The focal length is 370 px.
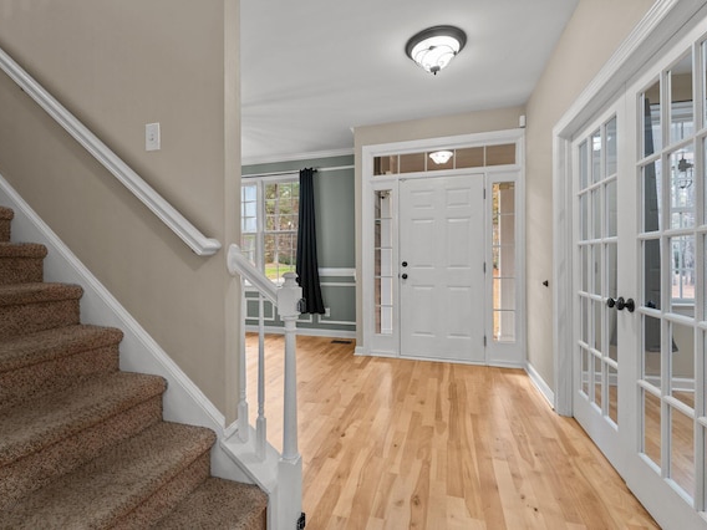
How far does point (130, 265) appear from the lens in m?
1.62

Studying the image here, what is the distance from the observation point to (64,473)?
115 cm

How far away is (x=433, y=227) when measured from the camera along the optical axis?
3.92 meters

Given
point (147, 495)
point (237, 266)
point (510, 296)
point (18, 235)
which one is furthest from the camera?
point (510, 296)

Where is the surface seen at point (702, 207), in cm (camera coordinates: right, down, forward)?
(121, -20, 132)

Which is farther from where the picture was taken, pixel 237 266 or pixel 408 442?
pixel 408 442

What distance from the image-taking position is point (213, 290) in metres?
1.50

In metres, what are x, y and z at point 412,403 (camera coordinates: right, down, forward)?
(0.44, 1.05, 2.80)

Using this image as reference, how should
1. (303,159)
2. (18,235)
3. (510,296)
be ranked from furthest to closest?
(303,159)
(510,296)
(18,235)

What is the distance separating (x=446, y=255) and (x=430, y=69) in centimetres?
185

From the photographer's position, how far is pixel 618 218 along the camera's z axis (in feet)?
6.28

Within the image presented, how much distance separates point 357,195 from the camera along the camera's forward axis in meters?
4.17

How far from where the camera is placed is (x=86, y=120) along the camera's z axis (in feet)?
5.52

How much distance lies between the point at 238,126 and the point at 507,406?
2.61 m

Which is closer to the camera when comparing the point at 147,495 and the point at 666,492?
the point at 147,495

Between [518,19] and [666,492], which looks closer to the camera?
[666,492]

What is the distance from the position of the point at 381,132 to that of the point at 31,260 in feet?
10.9

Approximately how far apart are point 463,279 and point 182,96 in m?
3.08

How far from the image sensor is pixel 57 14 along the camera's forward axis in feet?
5.66

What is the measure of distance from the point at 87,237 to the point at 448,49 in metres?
2.45

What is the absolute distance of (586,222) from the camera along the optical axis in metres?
2.36

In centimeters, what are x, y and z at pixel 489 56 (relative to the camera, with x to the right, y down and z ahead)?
(99, -153, 272)

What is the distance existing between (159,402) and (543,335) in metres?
2.82
